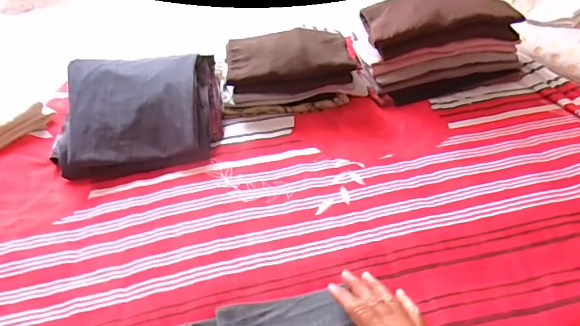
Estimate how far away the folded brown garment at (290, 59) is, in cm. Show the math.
Opposite edges: (227, 65), (346, 45)
Actual size: about 22.5 cm
Size in the image = sqrt((346 - 227)^2 + (65 - 45)^2) = 121 px
Focal length: about 440 px
Depth = focal length * actual size / size in the image = 440 * 22.5 / 121 = 81.8 cm
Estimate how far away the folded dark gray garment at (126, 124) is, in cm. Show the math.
Opposite edges: (59, 135), (223, 135)
Actual size: about 28.7 cm
Size in the image = 223 - 59 = 164 px
Depth = focal length * actual size / size in the image = 440 * 28.7 / 164 = 77.0 cm
